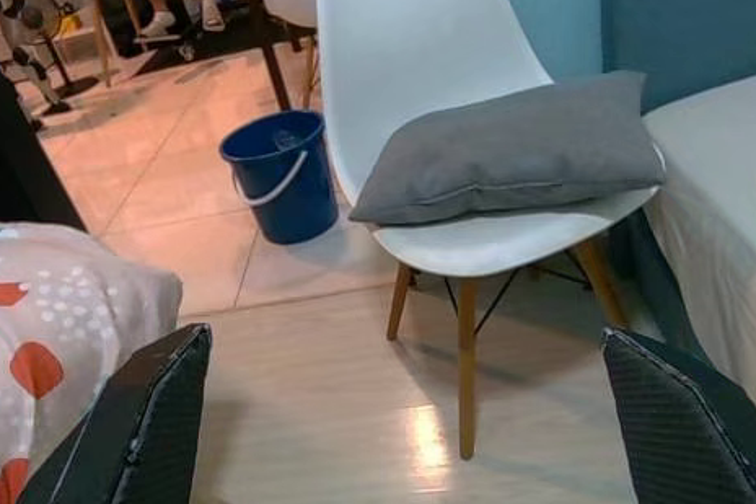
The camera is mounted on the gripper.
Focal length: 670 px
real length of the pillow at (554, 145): 362 millimeters
